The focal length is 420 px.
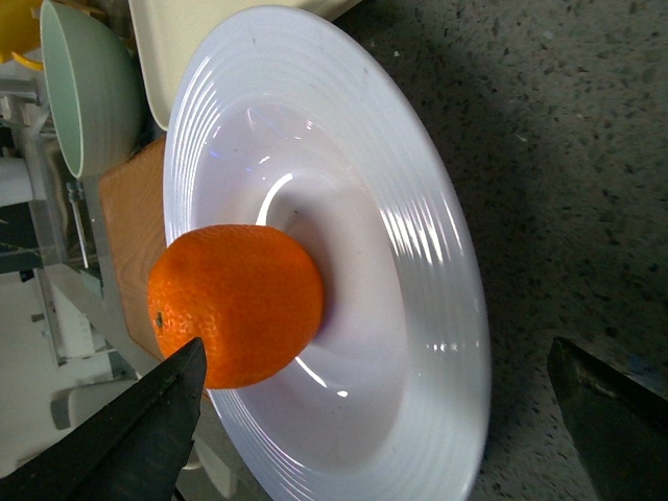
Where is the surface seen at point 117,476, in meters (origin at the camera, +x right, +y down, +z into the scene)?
(-0.035, 0.036, 0.066)

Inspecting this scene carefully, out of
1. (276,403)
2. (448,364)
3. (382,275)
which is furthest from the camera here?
(276,403)

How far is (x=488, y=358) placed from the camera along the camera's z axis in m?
0.092

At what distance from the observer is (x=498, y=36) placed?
11.2cm

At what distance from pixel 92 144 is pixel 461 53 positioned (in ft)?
0.957

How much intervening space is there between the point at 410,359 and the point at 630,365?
54mm

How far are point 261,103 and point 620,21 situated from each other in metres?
0.111

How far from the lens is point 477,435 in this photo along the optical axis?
0.319 ft

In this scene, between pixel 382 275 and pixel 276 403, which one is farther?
pixel 276 403

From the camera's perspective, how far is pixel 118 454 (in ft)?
0.218

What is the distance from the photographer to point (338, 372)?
0.185 m

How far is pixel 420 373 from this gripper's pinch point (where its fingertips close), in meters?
0.021

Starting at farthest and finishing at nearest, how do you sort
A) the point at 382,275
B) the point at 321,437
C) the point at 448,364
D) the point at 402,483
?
the point at 321,437 > the point at 382,275 > the point at 402,483 > the point at 448,364

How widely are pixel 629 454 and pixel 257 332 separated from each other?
0.113m

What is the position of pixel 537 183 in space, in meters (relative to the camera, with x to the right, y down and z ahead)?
(0.055, -0.020, 0.112)

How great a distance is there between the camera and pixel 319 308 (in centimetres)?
17.9

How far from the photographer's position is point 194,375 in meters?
0.094

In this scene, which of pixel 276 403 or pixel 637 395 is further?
pixel 276 403

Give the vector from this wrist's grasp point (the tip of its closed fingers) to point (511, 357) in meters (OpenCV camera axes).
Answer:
(0.047, 0.009, 0.028)

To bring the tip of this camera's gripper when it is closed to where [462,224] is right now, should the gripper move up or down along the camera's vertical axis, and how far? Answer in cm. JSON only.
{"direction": "up", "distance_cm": 2.9}

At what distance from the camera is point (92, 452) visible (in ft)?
0.210

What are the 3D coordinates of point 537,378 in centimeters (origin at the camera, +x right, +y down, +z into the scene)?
(6.0, 3.7, 12.3)

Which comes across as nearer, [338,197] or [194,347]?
[194,347]

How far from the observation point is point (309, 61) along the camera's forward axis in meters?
0.116

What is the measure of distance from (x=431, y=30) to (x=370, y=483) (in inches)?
5.98

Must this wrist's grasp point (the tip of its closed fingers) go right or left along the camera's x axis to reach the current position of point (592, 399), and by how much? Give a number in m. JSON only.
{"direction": "right", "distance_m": 0.046}

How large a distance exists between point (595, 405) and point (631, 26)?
0.267 ft
